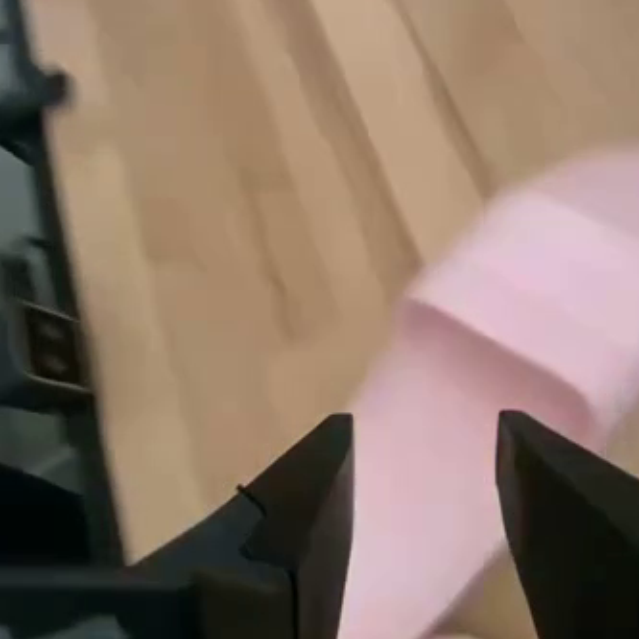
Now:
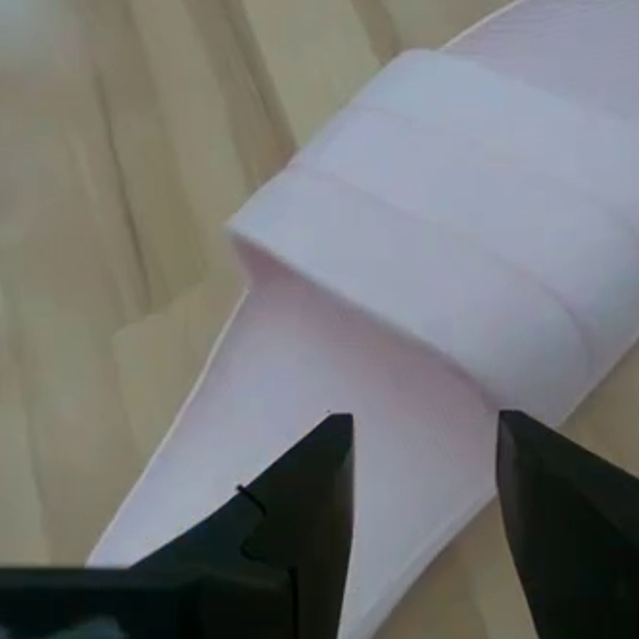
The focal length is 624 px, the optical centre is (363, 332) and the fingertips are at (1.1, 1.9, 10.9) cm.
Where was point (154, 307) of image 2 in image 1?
[296, 341]
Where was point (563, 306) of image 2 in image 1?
[618, 354]
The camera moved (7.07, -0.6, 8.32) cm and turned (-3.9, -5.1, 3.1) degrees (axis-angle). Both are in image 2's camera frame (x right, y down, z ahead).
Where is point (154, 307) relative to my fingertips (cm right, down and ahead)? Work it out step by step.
Same point in image 1: (296, 341)
Lens distortion: small
Corrected for the turn = (296, 341) rotated by (3.9, 5.1, -3.1) degrees = (351, 301)
Parallax in x = 351 - 154 = 197 px
Pixels from centre = 351 - 363 = -12 px
Depth = (focal length * move right - pixels from centre * move ahead) / parallax = (624 * 7.07 - (-12) * 8.32) / 197 = (4411.68 - (-99.84)) / 197 = 4511.52 / 197 = 22.9 cm
Right of the camera = (x - centre x) * depth / focal length = (154 - 363) * 22.9 / 624 = -7.7 cm
Down from the camera = (y - centre y) * depth / focal length = (307 - 332) * 22.9 / 624 = -0.9 cm
Offset = (right, down, depth) - fingertips = (-7.7, -0.9, 22.9) - (1.1, 1.9, 10.9) = (-8.8, -2.8, 12.0) cm
Between the fingers? no
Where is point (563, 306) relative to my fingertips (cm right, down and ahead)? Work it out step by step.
Same point in image 1: (618, 354)
Lens distortion: small
Corrected for the turn = (618, 354) rotated by (3.9, 5.1, -3.1) degrees = (685, 296)
Parallax in x = 685 - 563 = 122 px
Pixels from centre = 685 - 363 = 322 px
Depth = (focal length * move right - pixels from centre * move ahead) / parallax = (624 * 7.07 - 322 * 8.32) / 122 = (4411.68 - 2679.04) / 122 = 1732.64 / 122 = 14.2 cm
Right of the camera = (x - centre x) * depth / focal length = (563 - 363) * 14.2 / 624 = 4.6 cm
Down from the camera = (y - centre y) * depth / focal length = (306 - 332) * 14.2 / 624 = -0.6 cm
Offset = (right, down, depth) - fingertips = (4.6, -0.6, 14.2) - (1.1, 1.9, 10.9) = (3.5, -2.5, 3.3) cm
Between the fingers? no
